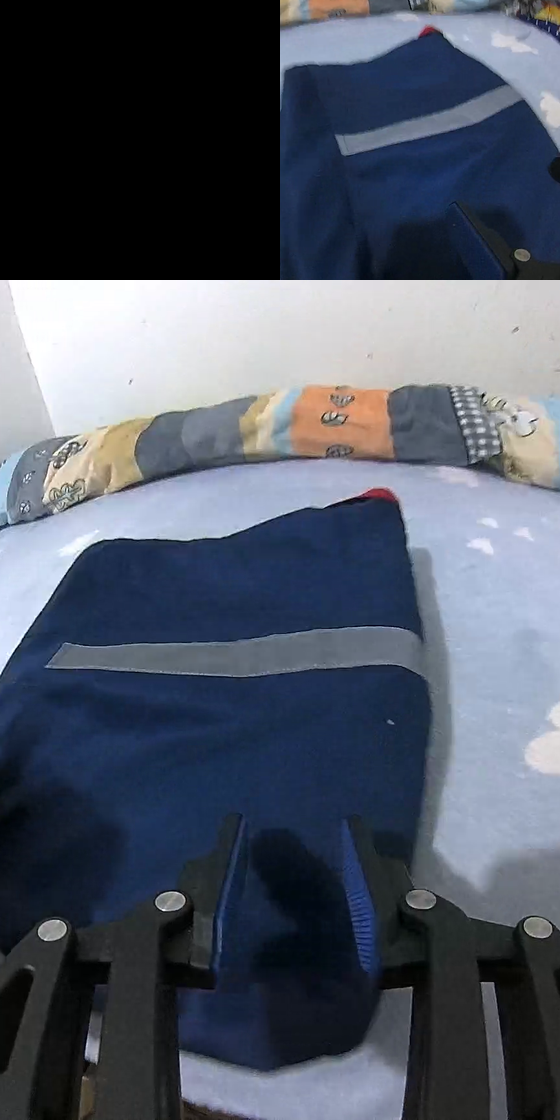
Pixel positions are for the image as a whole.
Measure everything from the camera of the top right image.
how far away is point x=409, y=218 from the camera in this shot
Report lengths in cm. 17 cm
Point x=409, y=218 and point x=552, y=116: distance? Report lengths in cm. 29 cm
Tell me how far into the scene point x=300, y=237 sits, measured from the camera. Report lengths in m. 0.14 m
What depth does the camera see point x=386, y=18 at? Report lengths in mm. 624 mm
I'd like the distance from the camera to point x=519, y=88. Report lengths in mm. 384 mm
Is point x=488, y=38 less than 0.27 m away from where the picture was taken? no
